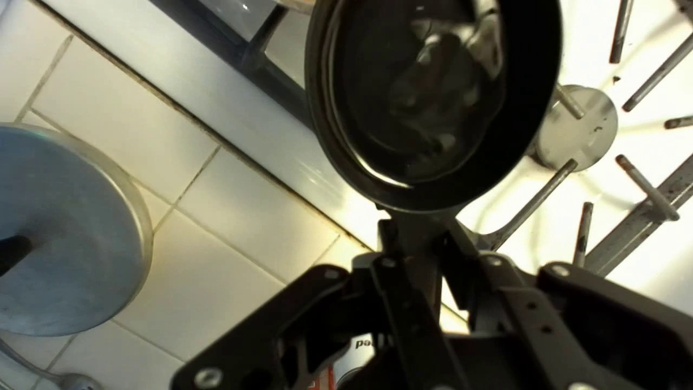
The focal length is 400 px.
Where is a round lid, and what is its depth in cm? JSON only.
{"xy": [70, 233], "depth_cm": 26.7}
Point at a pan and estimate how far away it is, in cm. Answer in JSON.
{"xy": [427, 97], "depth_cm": 16.3}
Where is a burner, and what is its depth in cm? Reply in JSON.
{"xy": [577, 127], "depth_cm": 30.7}
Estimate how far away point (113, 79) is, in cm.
26.3
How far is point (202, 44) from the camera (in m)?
0.265
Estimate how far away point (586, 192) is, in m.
0.337
